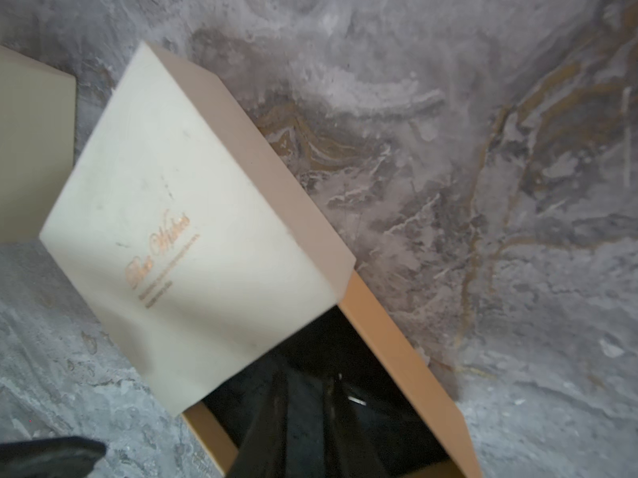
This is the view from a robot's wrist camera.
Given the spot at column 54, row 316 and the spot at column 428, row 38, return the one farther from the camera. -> The spot at column 54, row 316.
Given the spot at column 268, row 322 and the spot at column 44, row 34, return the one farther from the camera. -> The spot at column 44, row 34.
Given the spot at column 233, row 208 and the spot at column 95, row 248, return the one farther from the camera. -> The spot at column 95, row 248.
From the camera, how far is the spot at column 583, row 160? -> Approx. 8.5 cm.
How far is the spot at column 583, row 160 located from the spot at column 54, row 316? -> Approx. 28.7 cm.
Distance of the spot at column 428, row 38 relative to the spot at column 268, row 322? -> Approx. 10.0 cm.
